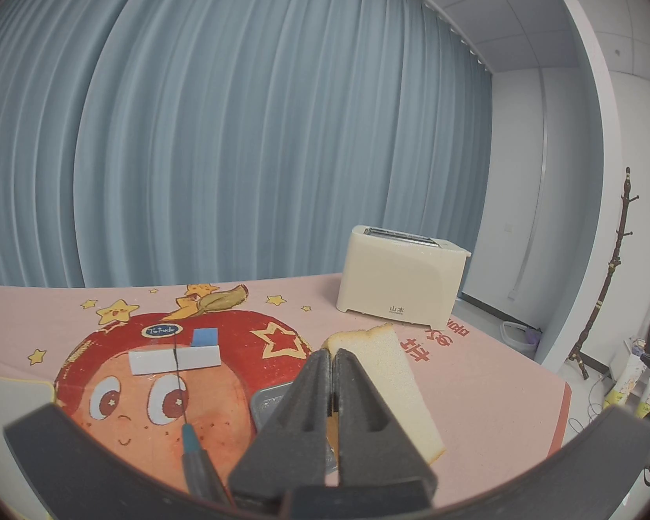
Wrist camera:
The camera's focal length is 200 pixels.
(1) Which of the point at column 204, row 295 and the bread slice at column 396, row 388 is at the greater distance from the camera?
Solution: point at column 204, row 295
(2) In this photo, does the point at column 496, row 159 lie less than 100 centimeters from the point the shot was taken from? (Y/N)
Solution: N
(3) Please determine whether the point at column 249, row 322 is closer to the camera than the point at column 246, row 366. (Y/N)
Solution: N
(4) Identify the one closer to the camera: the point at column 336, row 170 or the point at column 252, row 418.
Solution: point at column 252, row 418
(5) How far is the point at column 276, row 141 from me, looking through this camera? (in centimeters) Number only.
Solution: 81.0
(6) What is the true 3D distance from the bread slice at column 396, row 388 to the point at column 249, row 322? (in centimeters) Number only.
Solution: 29.3
